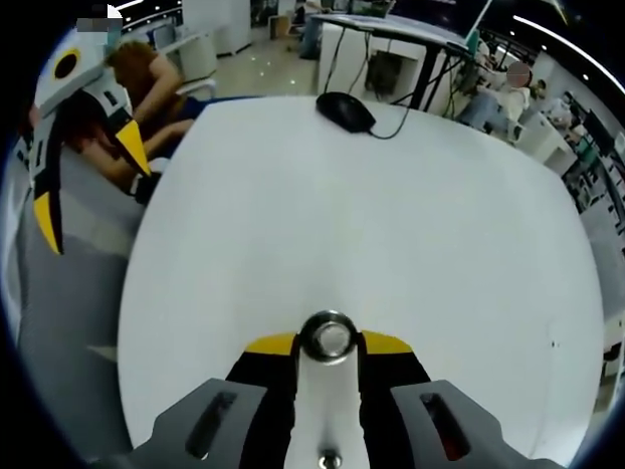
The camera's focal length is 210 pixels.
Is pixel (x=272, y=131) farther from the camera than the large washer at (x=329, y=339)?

Yes.

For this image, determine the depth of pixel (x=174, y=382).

~13.0cm.

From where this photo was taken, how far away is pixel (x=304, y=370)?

~14.7cm.

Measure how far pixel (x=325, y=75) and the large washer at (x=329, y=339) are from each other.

~217.6cm.

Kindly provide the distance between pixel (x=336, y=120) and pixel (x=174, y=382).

~38.8cm.

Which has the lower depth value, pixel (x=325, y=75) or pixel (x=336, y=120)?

Pixel (x=336, y=120).

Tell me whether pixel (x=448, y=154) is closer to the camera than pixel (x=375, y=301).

No.

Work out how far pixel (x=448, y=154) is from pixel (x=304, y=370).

~36.6cm.

